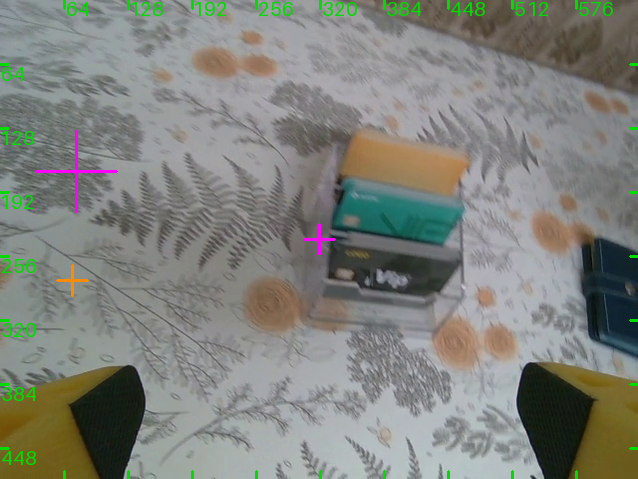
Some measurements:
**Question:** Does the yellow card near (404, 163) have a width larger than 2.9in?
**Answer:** nope

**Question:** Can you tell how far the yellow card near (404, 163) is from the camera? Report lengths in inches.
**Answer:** about 10.7in

